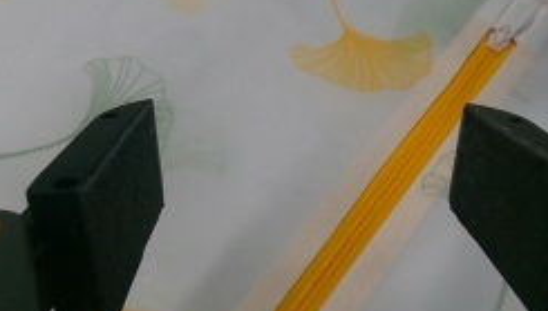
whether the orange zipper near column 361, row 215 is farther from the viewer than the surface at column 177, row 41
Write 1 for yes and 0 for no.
0
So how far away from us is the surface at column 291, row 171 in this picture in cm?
Approx. 16.0 cm
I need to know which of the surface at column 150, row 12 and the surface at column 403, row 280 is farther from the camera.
The surface at column 150, row 12
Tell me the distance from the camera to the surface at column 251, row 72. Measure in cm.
Approx. 18.0 cm
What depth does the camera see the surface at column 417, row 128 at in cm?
Approx. 17.0 cm
